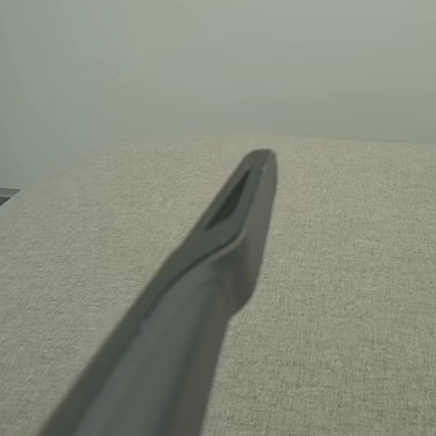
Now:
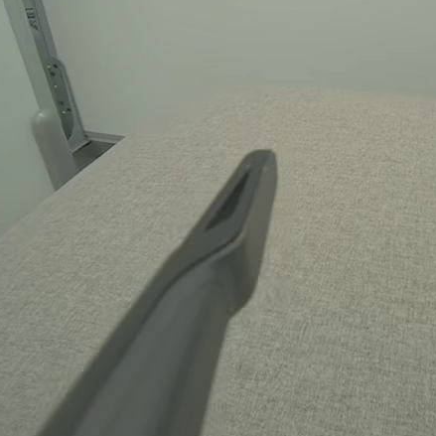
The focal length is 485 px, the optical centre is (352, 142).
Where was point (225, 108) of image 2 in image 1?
[121, 161]
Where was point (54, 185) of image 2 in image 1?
out of view
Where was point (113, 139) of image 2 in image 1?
[9, 193]
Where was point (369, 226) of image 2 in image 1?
[264, 283]
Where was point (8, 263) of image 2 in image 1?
out of view
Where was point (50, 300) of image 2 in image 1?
out of view
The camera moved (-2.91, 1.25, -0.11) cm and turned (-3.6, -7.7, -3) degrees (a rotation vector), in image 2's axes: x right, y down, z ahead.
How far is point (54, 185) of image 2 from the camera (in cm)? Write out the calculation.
In image 1: out of view, so can't triangulate
Estimated depth: about 74.4 cm
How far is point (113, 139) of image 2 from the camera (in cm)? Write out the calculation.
In image 1: (9, 193)
Lens distortion: too large to triangulate
Estimated depth: about 98.4 cm
